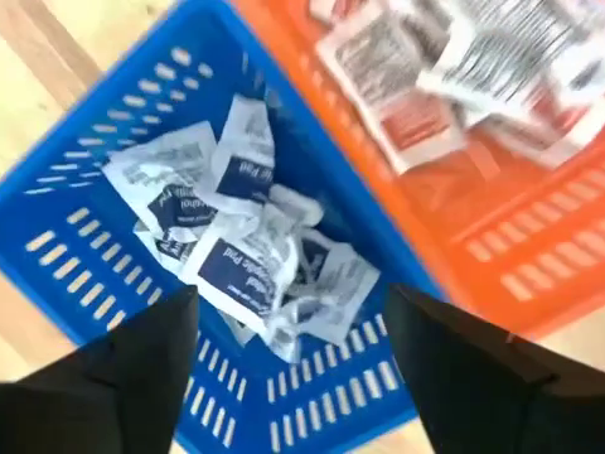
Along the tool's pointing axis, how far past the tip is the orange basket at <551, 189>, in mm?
63

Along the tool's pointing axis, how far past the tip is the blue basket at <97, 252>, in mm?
63

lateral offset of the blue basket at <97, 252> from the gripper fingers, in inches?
3.0 to the left

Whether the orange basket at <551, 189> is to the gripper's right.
yep

